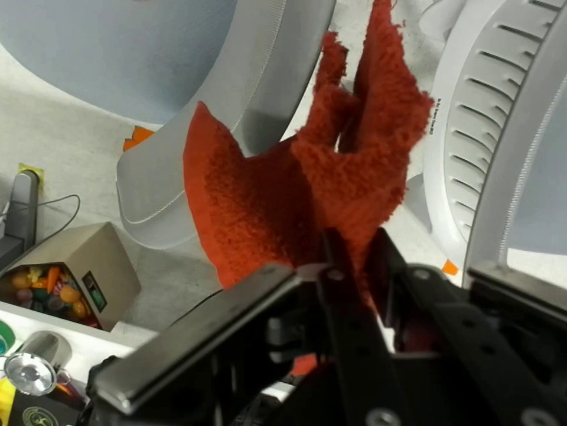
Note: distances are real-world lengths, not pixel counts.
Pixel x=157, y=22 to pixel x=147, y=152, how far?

0.321 meters.

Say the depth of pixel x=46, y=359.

0.780 meters.

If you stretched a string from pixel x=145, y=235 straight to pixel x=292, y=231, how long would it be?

0.313 meters.

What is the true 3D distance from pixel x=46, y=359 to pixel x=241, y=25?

0.672 meters.

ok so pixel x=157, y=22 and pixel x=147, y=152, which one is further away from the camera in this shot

Pixel x=157, y=22.

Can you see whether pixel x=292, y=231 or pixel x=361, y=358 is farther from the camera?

Pixel x=292, y=231.

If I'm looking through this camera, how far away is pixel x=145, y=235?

0.458 meters.

